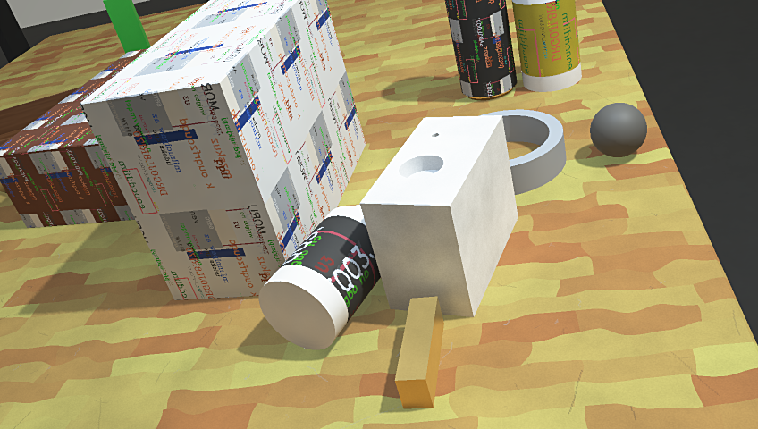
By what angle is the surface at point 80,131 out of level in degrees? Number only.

0

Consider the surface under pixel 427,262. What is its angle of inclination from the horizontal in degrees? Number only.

90

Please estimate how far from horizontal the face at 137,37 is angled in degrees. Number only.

90

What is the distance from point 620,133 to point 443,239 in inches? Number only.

7

